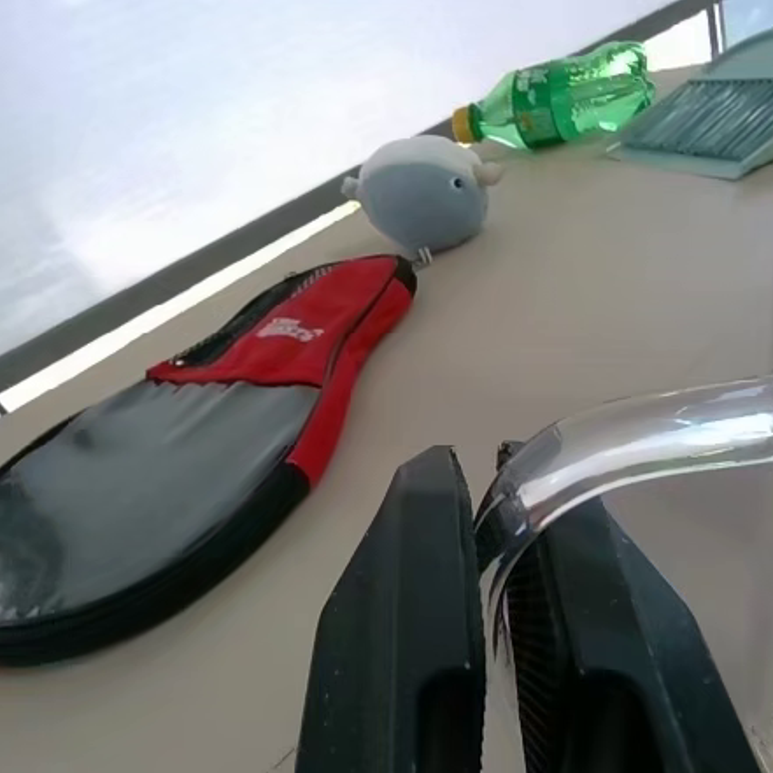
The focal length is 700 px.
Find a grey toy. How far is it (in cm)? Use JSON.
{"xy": [425, 184], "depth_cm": 41.4}
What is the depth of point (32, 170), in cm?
59.7
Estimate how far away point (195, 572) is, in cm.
23.4
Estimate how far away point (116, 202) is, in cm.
63.7
